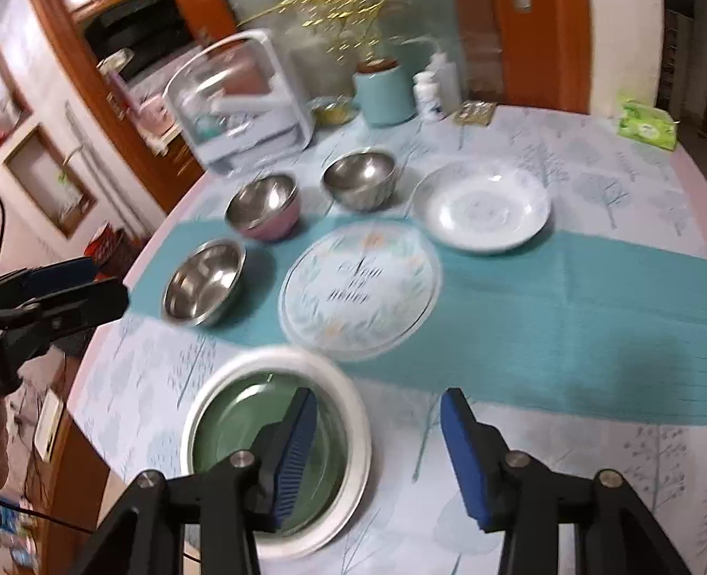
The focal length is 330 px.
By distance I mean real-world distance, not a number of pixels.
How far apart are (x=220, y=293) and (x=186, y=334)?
0.080m

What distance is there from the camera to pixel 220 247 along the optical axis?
1.512 ft

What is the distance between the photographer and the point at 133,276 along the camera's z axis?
0.611 metres

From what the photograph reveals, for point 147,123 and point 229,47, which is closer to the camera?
point 229,47

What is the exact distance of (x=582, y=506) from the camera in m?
0.053

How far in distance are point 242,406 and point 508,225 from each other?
15.05 inches

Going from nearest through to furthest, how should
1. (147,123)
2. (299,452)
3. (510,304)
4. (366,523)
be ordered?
1. (299,452)
2. (366,523)
3. (510,304)
4. (147,123)

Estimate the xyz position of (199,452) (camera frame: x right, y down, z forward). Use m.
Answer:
(-0.179, 0.181, 0.308)

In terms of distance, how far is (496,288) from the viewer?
1.092ft

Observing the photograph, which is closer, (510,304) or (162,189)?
(510,304)

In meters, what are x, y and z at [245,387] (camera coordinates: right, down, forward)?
(-0.124, 0.110, 0.347)

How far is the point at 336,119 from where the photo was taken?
0.680 metres

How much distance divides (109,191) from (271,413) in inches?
63.92

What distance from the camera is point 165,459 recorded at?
0.328m

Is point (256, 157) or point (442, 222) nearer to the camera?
point (442, 222)

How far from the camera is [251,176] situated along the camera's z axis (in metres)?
0.668

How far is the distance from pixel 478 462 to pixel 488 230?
0.351 m

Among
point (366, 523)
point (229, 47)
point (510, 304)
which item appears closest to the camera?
point (366, 523)

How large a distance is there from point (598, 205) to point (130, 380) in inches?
29.61

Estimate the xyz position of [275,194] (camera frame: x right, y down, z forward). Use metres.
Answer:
(-0.123, -0.144, 0.489)

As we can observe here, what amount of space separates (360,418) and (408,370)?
0.068 m

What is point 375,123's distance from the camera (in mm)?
626

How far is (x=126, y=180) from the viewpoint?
1.270m
